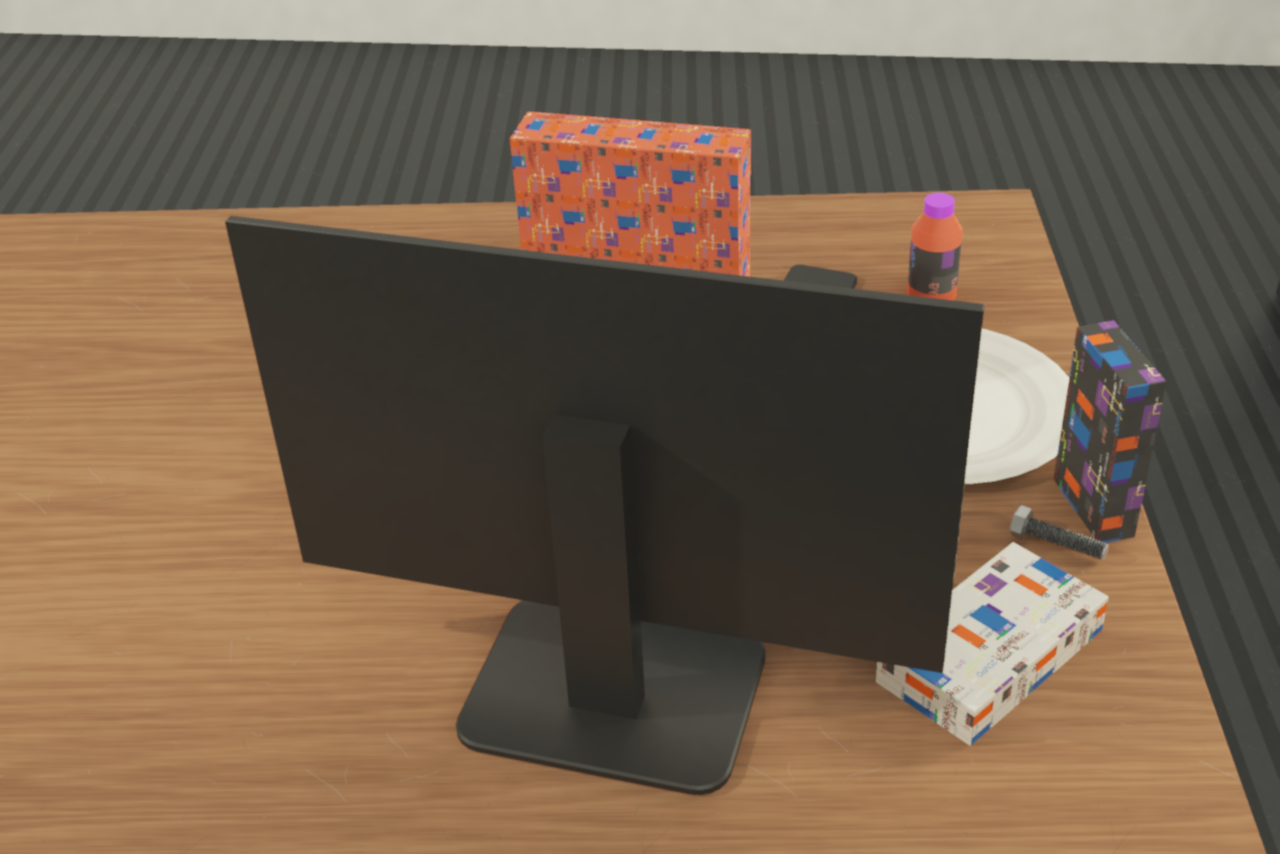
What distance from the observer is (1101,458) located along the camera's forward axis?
134.5 cm

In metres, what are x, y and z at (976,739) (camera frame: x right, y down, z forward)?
(0.257, 0.239, 1.209)

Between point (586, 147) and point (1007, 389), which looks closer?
point (586, 147)

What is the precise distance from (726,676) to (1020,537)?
12.19 inches

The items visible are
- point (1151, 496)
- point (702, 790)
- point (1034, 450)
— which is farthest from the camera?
point (1151, 496)

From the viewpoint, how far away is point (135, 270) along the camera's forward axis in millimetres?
1806

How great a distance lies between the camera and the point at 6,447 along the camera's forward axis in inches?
61.10

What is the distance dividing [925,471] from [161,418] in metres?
0.86

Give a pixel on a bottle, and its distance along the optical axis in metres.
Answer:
(935, 250), 1.642 metres

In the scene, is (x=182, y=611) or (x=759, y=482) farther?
(x=182, y=611)

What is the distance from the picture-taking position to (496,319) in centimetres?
106.0

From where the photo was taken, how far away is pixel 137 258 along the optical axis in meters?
1.83

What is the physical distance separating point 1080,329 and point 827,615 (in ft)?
1.25

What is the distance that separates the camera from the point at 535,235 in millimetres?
1448

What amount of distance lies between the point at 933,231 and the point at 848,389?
66.7cm

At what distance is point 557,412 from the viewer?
3.594 feet

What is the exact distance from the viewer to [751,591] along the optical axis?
3.765 ft

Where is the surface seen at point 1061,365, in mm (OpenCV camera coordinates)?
(424, -62, 1591)
